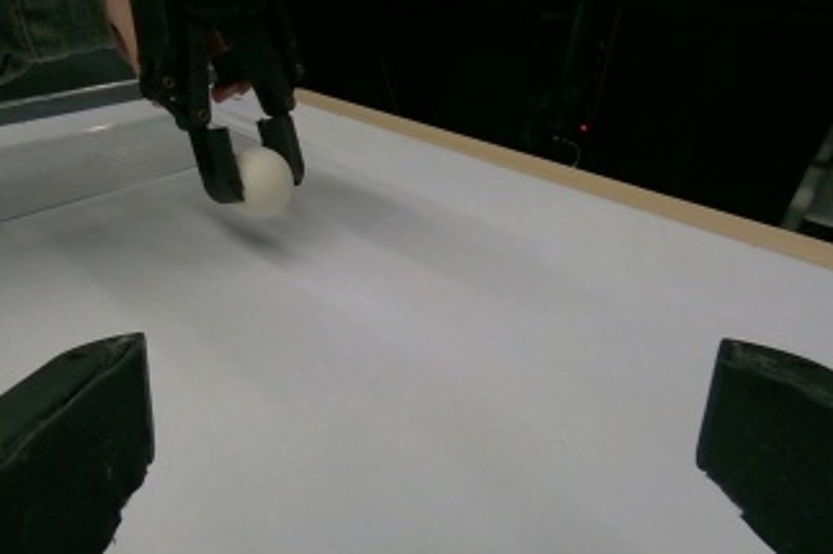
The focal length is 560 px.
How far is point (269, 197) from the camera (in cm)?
31.4
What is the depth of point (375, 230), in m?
0.378
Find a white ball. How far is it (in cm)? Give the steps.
Pixel: (264, 168)
Opposite edges: (260, 218), (267, 151)
Apparent size = √((267 − 260)² + (218 − 151)²) = 67 px
Physical size ≈ 3.7 cm
Depth = focal length × physical size / apparent size = 560 × 3.7 / 67 = 30.9 cm
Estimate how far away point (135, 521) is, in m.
0.196
